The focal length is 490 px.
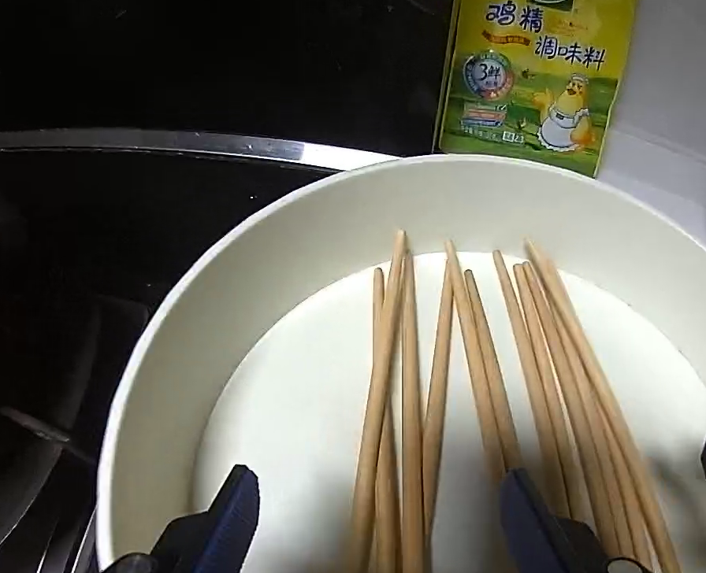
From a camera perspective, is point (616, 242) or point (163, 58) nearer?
point (616, 242)

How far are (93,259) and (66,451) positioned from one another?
16.4cm

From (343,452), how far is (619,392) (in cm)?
13.7

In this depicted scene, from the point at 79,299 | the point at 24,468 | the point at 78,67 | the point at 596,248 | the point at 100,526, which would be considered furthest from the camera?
the point at 78,67

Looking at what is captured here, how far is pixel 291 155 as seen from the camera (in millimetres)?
350

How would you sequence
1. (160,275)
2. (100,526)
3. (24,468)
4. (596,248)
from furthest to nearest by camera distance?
(160,275), (596,248), (24,468), (100,526)

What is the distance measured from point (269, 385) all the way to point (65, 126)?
364mm

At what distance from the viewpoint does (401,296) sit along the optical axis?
0.770 feet

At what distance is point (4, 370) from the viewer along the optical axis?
16.4cm

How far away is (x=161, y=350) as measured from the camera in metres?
0.160

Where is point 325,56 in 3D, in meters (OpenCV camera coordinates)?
(-0.020, -0.152, 0.292)

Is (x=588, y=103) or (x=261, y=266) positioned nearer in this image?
(x=261, y=266)

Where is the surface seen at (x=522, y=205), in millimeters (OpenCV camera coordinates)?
(85, -43, 232)

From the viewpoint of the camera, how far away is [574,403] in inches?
7.73

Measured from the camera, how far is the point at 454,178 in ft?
0.736

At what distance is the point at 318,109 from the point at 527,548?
0.304 meters

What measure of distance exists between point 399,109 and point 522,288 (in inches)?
5.91

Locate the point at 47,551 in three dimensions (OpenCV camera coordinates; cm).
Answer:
(-14.8, 11.8, 16.8)

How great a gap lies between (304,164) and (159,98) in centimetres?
13.5

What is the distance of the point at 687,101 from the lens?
0.973 feet

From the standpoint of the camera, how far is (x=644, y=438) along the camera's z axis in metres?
0.190

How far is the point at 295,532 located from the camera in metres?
0.167

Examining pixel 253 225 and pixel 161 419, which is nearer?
pixel 161 419
